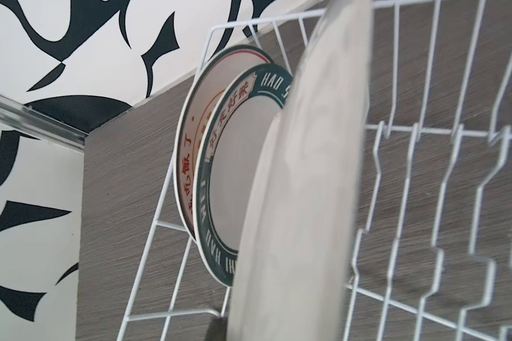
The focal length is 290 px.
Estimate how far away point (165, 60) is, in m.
0.493
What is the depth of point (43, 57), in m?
0.454
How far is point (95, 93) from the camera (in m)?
0.538
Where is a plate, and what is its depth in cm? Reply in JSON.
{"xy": [252, 100], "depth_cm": 24.0}
